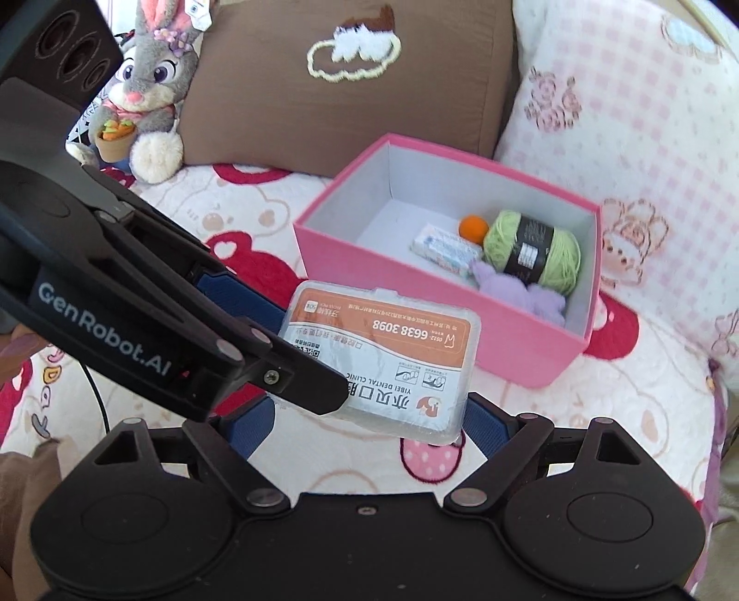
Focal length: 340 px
- From where this photo was taken, how far away is the pink box at x=531, y=352? Reply in plain English.
- The image puts the pink box at x=531, y=352 at a depth of 0.277m.
- how far away is the grey bunny plush at x=148, y=93 from the camera in this shot
Reply in plain English.
- The grey bunny plush at x=148, y=93 has a depth from the camera of 0.453m.
- In this picture, how far from the camera is the brown cushion at x=342, y=79? Reply in plain English.
- Measured from the camera, the brown cushion at x=342, y=79 is 0.388m away.
- How much more distant than the spot at x=552, y=327 is the spot at x=639, y=232? Reply in plain English.
- The front-to-back separation from the spot at x=552, y=327 back to the spot at x=639, y=232 is 0.070m.
- Am I right that the pink checked pillow at x=624, y=107 is closer to the camera than the spot at x=286, y=185, or not? Yes or no?
- Yes
